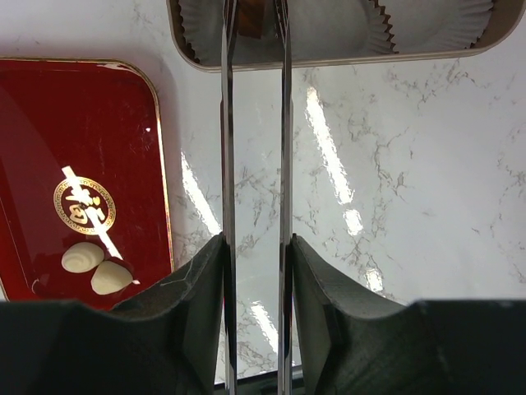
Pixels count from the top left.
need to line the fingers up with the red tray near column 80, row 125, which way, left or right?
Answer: Left!
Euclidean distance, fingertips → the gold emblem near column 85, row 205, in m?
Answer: About 0.202 m straight-line.
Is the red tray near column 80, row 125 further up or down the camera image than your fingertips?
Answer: In the camera image, the red tray near column 80, row 125 appears further up.
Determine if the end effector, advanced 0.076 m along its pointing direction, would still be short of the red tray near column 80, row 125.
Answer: yep
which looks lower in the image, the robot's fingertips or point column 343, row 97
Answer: In the image, the robot's fingertips appear lower than point column 343, row 97.
